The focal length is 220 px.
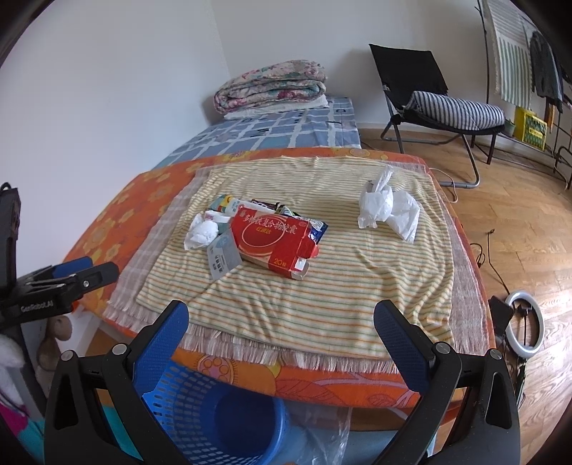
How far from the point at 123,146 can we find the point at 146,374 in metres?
1.109

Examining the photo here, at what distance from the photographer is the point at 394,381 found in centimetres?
18.8

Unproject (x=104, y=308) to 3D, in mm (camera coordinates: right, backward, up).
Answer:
(-363, -326, -144)

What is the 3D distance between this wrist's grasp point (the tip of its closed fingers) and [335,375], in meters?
0.157

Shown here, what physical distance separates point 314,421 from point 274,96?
1.535 meters

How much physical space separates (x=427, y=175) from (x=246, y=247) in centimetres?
45.8

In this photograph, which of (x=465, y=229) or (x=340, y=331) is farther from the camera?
(x=465, y=229)

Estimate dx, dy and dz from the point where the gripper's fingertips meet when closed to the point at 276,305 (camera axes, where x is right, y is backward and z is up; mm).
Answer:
(-8, -150, -52)

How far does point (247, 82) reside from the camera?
1.103 m

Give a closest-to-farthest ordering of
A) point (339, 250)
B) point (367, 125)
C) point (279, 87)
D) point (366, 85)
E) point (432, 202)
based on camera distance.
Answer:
point (339, 250) → point (432, 202) → point (279, 87) → point (366, 85) → point (367, 125)

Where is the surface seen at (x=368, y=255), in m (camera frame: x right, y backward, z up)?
(0.131, -0.313, -0.027)

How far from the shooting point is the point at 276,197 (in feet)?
1.479

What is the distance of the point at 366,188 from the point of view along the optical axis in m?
0.362

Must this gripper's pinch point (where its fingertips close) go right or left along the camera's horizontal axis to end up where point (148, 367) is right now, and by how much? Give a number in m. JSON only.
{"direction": "left", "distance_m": 0.054}

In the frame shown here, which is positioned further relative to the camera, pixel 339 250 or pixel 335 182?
pixel 335 182

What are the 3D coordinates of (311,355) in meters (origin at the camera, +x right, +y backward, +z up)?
(0.036, -0.232, -0.138)

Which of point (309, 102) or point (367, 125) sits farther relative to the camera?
point (367, 125)

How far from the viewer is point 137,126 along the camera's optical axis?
2.710ft

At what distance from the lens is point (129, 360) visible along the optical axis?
58 mm

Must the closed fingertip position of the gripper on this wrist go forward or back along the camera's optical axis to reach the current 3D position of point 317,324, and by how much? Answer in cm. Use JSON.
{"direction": "forward", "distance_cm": 12.6}

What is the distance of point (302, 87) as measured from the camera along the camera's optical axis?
1115 millimetres

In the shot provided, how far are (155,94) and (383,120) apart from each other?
1692 millimetres

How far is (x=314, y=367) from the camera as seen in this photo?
0.725 ft

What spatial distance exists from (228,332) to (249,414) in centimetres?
32.1

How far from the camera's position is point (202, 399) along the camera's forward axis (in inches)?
15.25

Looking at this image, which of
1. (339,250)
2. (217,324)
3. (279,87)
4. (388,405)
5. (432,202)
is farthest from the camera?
(279,87)

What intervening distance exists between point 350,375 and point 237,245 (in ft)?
0.807
